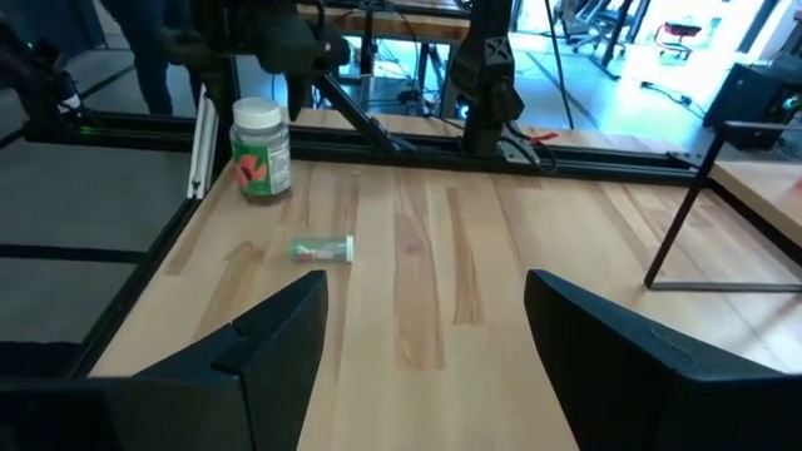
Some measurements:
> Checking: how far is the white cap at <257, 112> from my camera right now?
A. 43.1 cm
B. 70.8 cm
A
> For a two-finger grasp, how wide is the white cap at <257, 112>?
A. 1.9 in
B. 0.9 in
A
